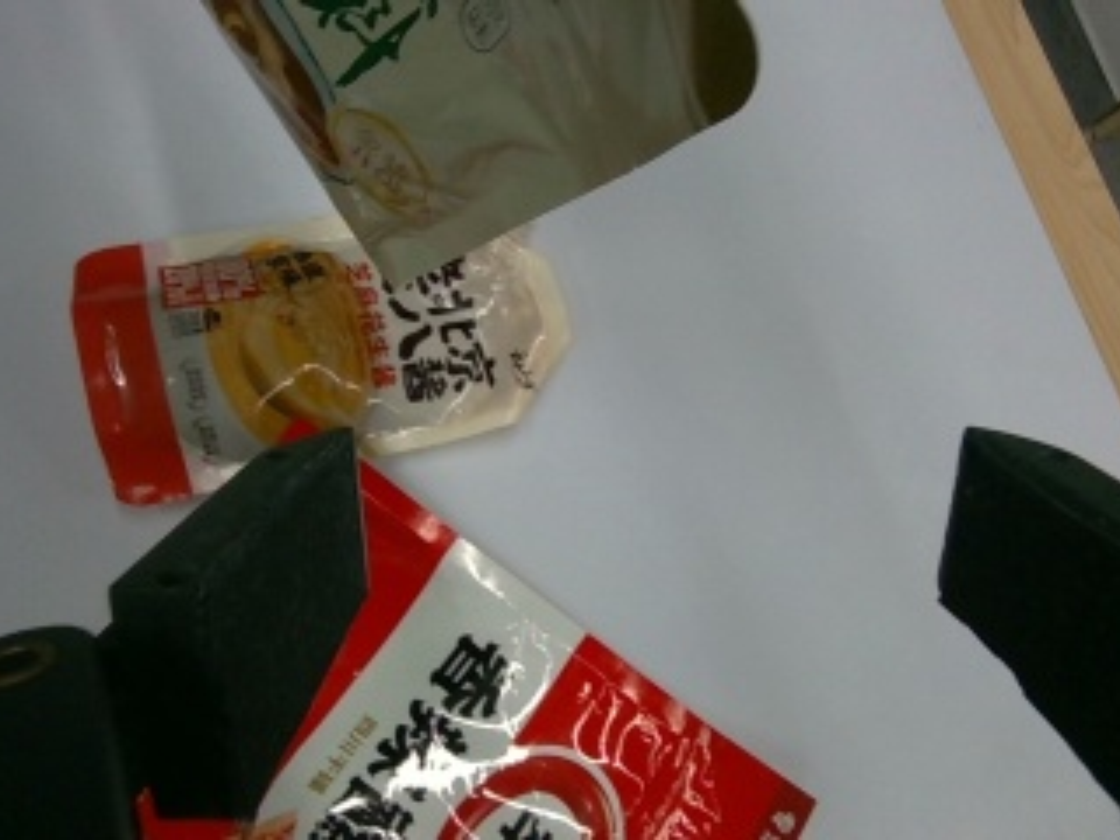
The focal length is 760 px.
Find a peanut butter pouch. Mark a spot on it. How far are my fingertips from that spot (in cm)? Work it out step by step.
Where the fingertips would meet: at (650, 463), depth ≈ 11.2 cm
Peanut butter pouch: at (253, 341), depth ≈ 24.8 cm
Ahead = object depth - fingertip depth = 24.8 - 11.2 = 13.6 cm
Right of the fingertips ≈ -11.9 cm
Down from the fingertips ≈ -3.2 cm
Straight-line distance = √(ahead² + right² + down²) = √(13.6² + (-11.9)² + (-3.2)²) = 18.4 cm
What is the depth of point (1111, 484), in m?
0.081
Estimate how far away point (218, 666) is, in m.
0.064
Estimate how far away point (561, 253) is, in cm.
30.9
